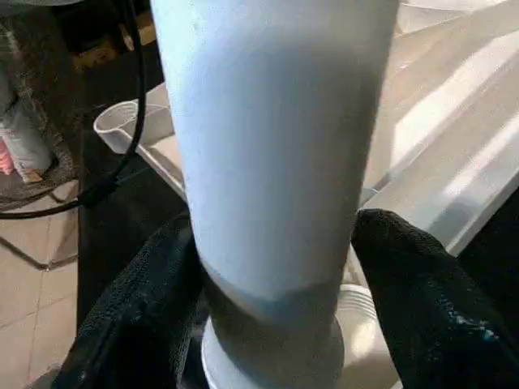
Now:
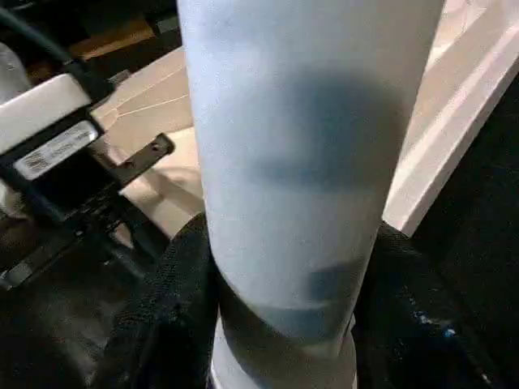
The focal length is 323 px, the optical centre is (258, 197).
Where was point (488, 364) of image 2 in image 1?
on the gripper
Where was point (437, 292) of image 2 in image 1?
on the gripper
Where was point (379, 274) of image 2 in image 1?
on the gripper
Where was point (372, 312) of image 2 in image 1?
on the gripper
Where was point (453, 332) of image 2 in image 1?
on the gripper
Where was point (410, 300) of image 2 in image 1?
on the gripper
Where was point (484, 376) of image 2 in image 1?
on the gripper
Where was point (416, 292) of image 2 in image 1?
on the gripper
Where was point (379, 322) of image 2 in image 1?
on the gripper
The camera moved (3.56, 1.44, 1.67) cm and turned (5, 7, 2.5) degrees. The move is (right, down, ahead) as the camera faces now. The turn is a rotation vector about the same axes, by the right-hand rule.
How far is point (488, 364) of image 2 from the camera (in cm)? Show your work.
Match in image 1: it moves with the camera, so can't triangulate
Depth by eye ~ 5.0 cm
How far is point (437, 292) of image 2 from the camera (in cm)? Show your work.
Match in image 1: it moves with the camera, so can't triangulate
Depth by eye ~ 6.0 cm
